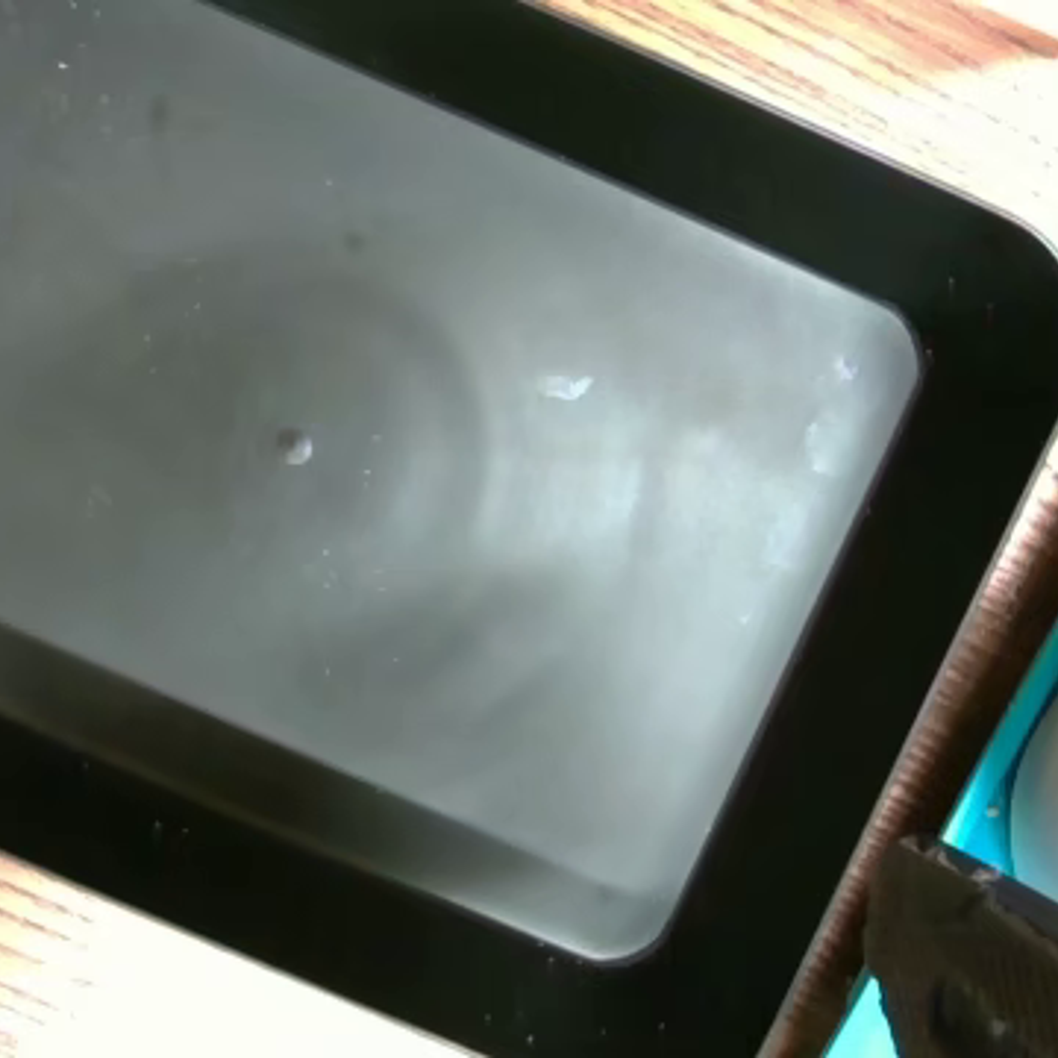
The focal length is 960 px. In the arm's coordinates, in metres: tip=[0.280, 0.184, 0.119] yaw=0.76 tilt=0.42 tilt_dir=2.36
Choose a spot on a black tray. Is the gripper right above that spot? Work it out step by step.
Black tray: pixel (48, 765)
Spot straight below the gripper: (422, 656)
Offset right in the image ≈ -0.085 m
Offset up in the image ≈ -0.025 m
Image right, in the arm's axes = (cos(yaw), sin(yaw)) = (cos(0.76), sin(0.76)) = (0.725, 0.689)
Image up, in the arm's axes = (-sin(yaw), cos(yaw)) = (-0.689, 0.725)
Move = offset right * image right + offset up * image up = -0.085 * (0.725, 0.689) + (-0.025) * (-0.689, 0.725) = (-0.044, -0.077) m
Goal = tip + move = (0.280, 0.184) + (-0.044, -0.077) = (0.236, 0.107) m
Distance to move = sqrt((-0.044)^2 + (-0.077)^2) = 0.089 m
Lined up (within 0.02 m)? 0.089 >= 0.02, so no
